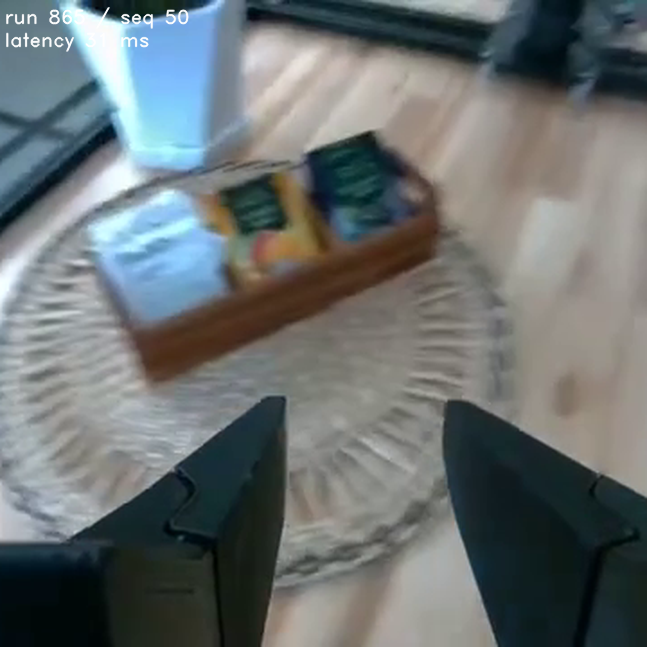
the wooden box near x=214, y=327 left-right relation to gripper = Left.
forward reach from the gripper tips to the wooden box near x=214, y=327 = 26.8 cm.
